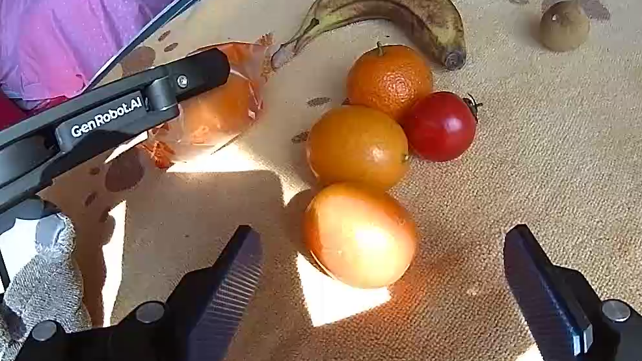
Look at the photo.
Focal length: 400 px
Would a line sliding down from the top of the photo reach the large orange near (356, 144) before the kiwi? no
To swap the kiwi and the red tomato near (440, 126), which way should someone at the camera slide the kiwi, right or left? left
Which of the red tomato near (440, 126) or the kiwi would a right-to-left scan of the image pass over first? the kiwi
